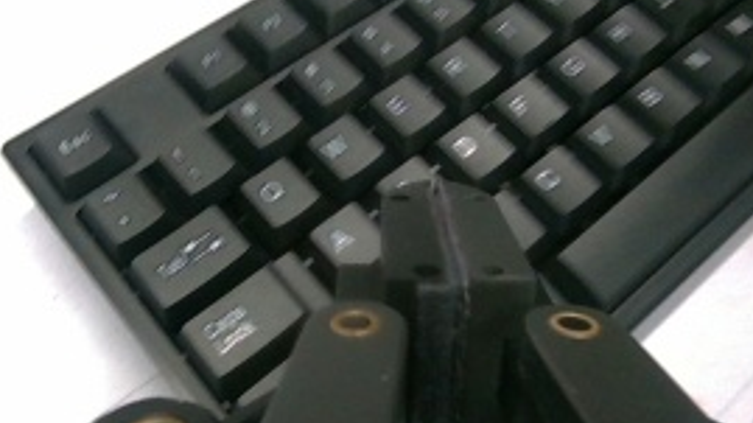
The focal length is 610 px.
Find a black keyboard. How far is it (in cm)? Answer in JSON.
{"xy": [617, 88], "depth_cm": 15.5}
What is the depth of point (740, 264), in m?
0.155
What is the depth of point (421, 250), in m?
0.084
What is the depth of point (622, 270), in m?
0.133
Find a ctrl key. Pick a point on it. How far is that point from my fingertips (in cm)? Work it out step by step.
Where the fingertips would meet: at (416, 264), depth ≈ 10.8 cm
Ctrl key: at (239, 337), depth ≈ 12.3 cm
Forward = object depth − fingertip depth = 12.3 − 10.8 = 1.5 cm
Right of the fingertips ≈ -3.5 cm
Down from the fingertips ≈ 1.4 cm
Distance = √(forward² + right² + down²) = √(1.5² + (-3.5)² + 1.4²) = 4.1 cm
